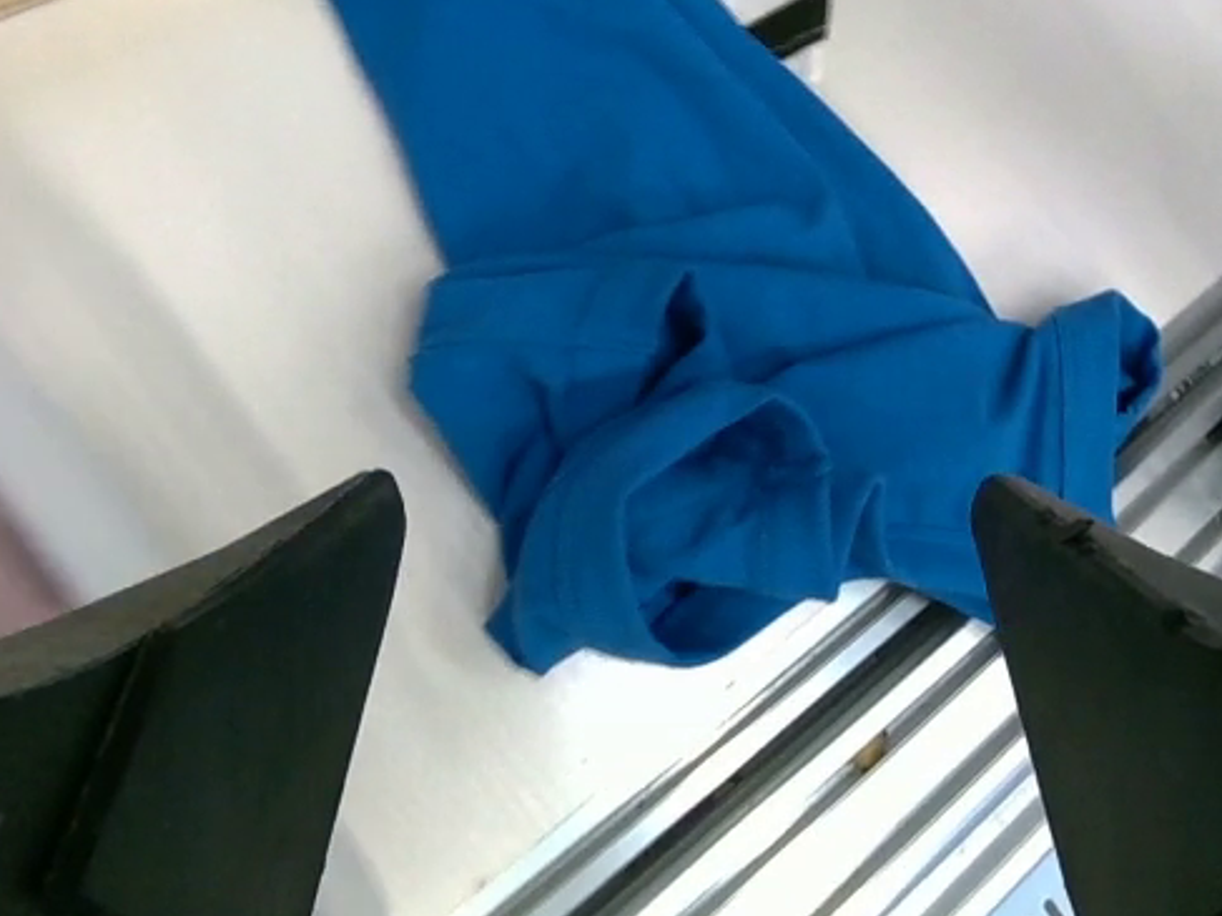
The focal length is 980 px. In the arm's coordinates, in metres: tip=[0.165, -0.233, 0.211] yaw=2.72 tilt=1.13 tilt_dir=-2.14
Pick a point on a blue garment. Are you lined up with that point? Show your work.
Blue garment: at (718, 377)
Going straight down, the gripper lands at: (542, 555)
Offset right in the image: about 0.055 m
Offset up in the image: about 0.060 m
Image right, in the arm's axes = (cos(yaw), sin(yaw)) = (cos(2.72), sin(2.72)) = (-0.912, 0.409)
Image up, in the arm's axes = (-sin(yaw), cos(yaw)) = (-0.409, -0.912)
Move = offset right * image right + offset up * image up = 0.055 * (-0.912, 0.409) + 0.060 * (-0.409, -0.912) = (-0.075, -0.032) m
New position = tip + move = (0.165, -0.233) + (-0.075, -0.032) = (0.090, -0.265) m
Distance to move = sqrt((-0.075)^2 + (-0.032)^2) = 0.082 m
Lined up (within 0.02 m)? 0.082 >= 0.02, so no
